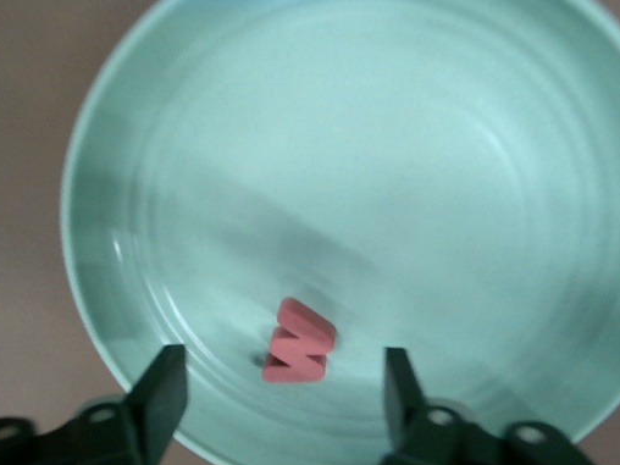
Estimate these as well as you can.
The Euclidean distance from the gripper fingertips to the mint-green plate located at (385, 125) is 9.0 cm.
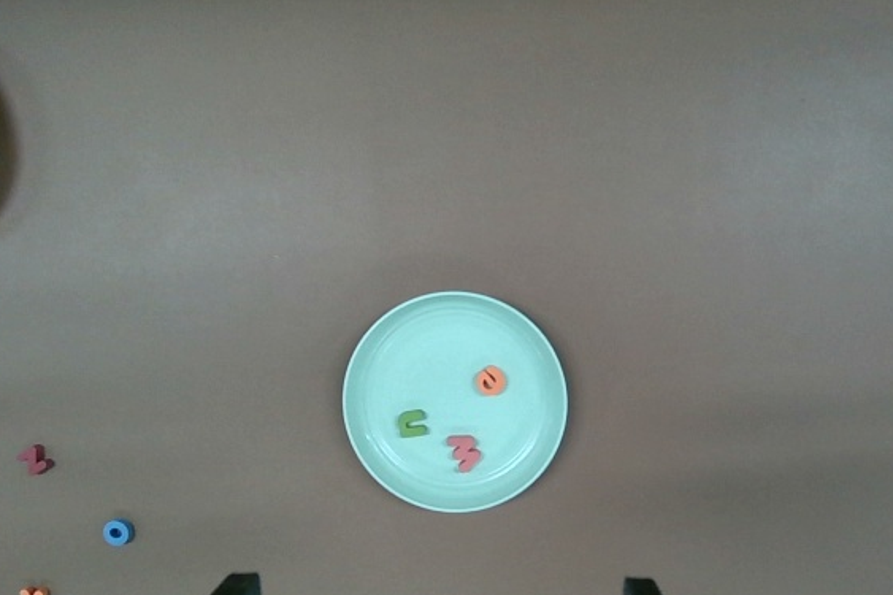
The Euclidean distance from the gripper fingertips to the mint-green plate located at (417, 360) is 40.4 cm.
